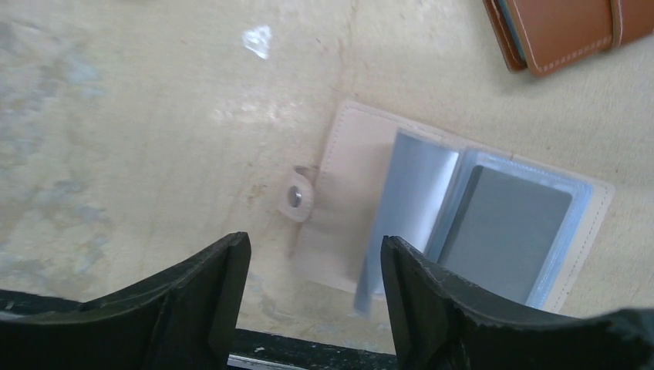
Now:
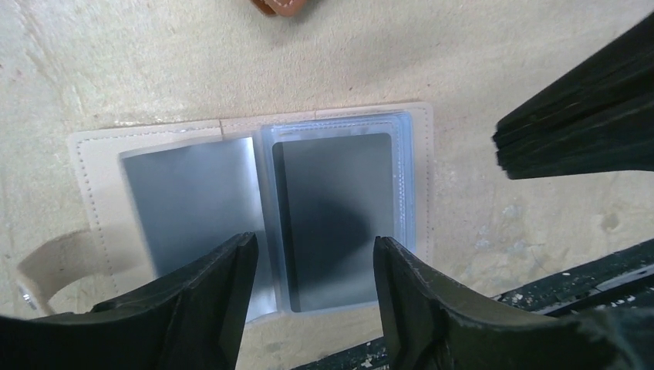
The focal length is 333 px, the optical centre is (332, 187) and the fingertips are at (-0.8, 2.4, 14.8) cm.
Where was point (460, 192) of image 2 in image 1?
[604, 274]
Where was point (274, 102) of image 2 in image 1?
[483, 135]
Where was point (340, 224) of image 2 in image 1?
[496, 250]
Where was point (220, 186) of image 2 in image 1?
[422, 179]
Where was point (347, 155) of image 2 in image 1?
[530, 198]
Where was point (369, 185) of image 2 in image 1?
[535, 229]
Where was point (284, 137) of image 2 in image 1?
[486, 163]
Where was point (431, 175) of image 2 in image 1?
[587, 246]
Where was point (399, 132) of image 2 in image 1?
[579, 199]
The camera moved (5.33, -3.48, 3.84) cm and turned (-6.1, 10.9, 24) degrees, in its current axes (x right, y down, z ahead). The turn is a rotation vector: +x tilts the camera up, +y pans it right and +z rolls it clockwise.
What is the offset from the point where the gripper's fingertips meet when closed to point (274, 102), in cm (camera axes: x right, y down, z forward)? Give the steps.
In image 1: (483, 135)
Lens distortion: small
With the camera's turn undone = (483, 135) rotated by (6.1, -10.9, -24) degrees = (377, 60)
Disparity in x = 377 − 274 = 103 px
Pixels from centre = 377 − 332 = 45 px
Depth = (focal length × move right − pixels from centre × move ahead) / disparity = (333 × 5.33 − 45 × 3.84) / 103 = (1774.89 − 172.8) / 103 = 1602.09 / 103 = 15.6 cm
Right of the camera = (x − centre x) × depth / focal length = (274 − 332) × 15.6 / 333 = -2.7 cm
Down from the camera = (y − centre y) × depth / focal length = (102 − 187) × 15.6 / 333 = -4.0 cm
From the fingertips = (right, down, depth) − fingertips = (-2.7, -4.0, 15.6) − (-0.8, 2.4, 14.8) = (-1.9, -6.4, 0.8) cm
Would closing now pinch that exact spot? no
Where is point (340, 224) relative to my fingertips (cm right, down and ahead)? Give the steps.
In image 1: (496, 250)
Lens distortion: small
With the camera's turn undone = (496, 250) rotated by (6.1, -10.9, -24) degrees = (428, 158)
Disparity in x = 428 − 340 = 88 px
Pixels from centre = 428 − 332 = 96 px
Depth = (focal length × move right − pixels from centre × move ahead) / disparity = (333 × 5.33 − 96 × 3.84) / 88 = (1774.89 − 368.64) / 88 = 1406.25 / 88 = 16.0 cm
Right of the camera = (x − centre x) × depth / focal length = (340 − 332) × 16.0 / 333 = 0.4 cm
Down from the camera = (y − centre y) × depth / focal length = (224 − 187) × 16.0 / 333 = 1.8 cm
From the fingertips = (right, down, depth) − fingertips = (0.4, 1.8, 16.0) − (-0.8, 2.4, 14.8) = (1.2, -0.6, 1.2) cm
Would closing now pinch that exact spot? maybe
